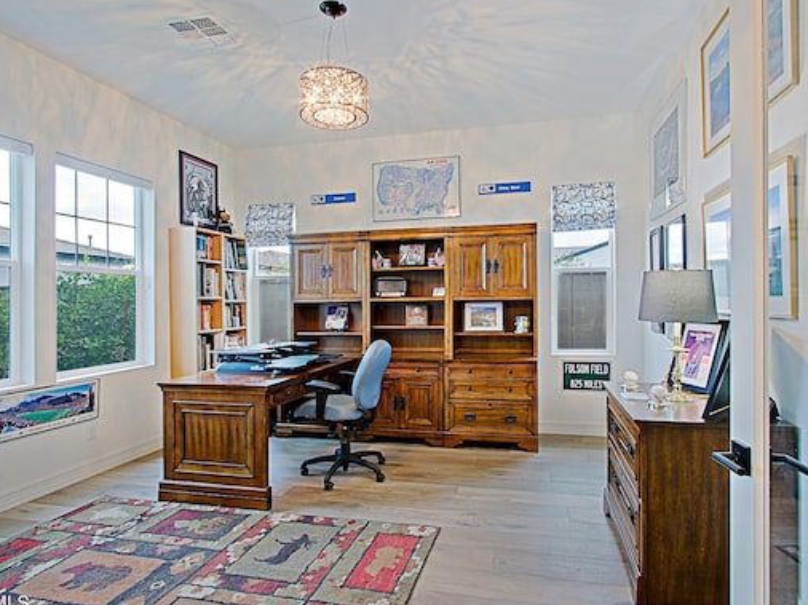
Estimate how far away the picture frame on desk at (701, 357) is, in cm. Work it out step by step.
Edge pixels: (721, 320), (698, 393)
True size ≈ 40.7 cm
Apparent size = sqrt((721 - 698)^2 + (393 - 320)^2) = 77 px
Focal length ≈ 490 px
Distance = focal length * true size / apparent size = 490 * 40.7 / 77 = 259.0 cm
